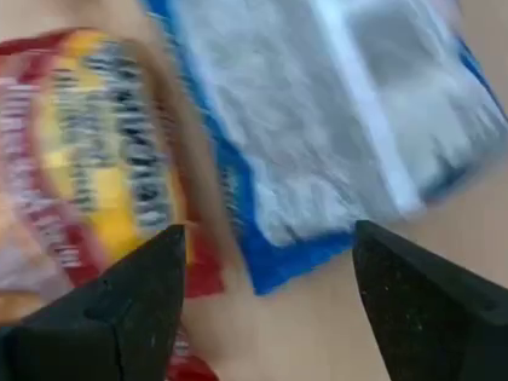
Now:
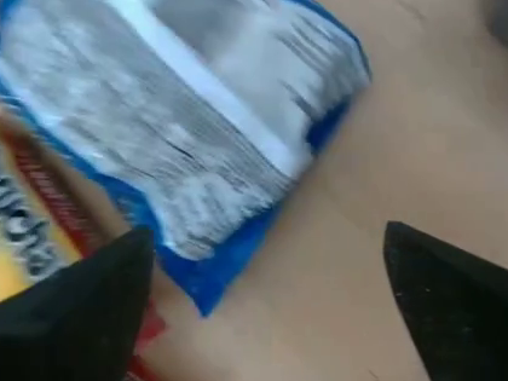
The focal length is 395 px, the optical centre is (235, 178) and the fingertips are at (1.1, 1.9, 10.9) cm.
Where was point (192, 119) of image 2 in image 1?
[339, 131]
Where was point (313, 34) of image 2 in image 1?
[481, 110]
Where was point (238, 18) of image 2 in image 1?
[423, 69]
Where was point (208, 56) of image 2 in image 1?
[381, 86]
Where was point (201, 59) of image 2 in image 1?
[374, 86]
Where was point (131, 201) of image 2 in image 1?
[236, 170]
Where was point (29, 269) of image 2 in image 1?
[138, 194]
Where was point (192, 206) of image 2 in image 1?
[293, 199]
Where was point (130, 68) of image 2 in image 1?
[304, 65]
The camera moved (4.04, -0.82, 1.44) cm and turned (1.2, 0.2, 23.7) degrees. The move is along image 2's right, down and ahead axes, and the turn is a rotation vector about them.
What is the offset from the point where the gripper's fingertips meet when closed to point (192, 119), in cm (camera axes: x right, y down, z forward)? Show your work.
Match in image 1: (339, 131)
Lens distortion: small
With the camera's turn undone = (339, 131) rotated by (-1.2, -0.2, -23.7) degrees = (311, 102)
Parallax in x = 311 − 192 = 119 px
Pixels from centre = 311 − 235 = 76 px
Depth = (focal length × move right − pixels from centre × move ahead) ÷ parallax = (395 × 4.04 − 76 × 1.44) ÷ 119 = (1595.8 − 109.44) ÷ 119 = 1486.36 ÷ 119 = 12.5 cm
Right of the camera = (x − centre x) × depth ÷ focal length = (192 − 235) × 12.5 ÷ 395 = -1.4 cm
Down from the camera = (y − centre y) × depth ÷ focal length = (119 − 178) × 12.5 ÷ 395 = -1.9 cm
Offset = (right, down, depth) − fingertips = (-1.4, -1.9, 12.5) − (1.1, 1.9, 10.9) = (-2.5, -3.8, 1.6) cm
Between the fingers? no
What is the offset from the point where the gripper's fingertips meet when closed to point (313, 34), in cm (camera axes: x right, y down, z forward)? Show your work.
Match in image 1: (481, 110)
Lens distortion: small
With the camera's turn undone = (481, 110) rotated by (-1.2, -0.2, -23.7) degrees = (432, 26)
Parallax in x = 432 − 313 = 119 px
Pixels from centre = 432 − 235 = 197 px
Depth = (focal length × move right − pixels from centre × move ahead) ÷ parallax = (395 × 4.04 − 197 × 1.44) ÷ 119 = (1595.8 − 283.68) ÷ 119 = 1312.12 ÷ 119 = 11.0 cm
Right of the camera = (x − centre x) × depth ÷ focal length = (313 − 235) × 11.0 ÷ 395 = 2.2 cm
Down from the camera = (y − centre y) × depth ÷ focal length = (34 − 178) × 11.0 ÷ 395 = -4.0 cm
Offset = (right, down, depth) − fingertips = (2.2, -4.0, 11.0) − (1.1, 1.9, 10.9) = (1.1, -5.9, 0.1) cm
Between the fingers? no
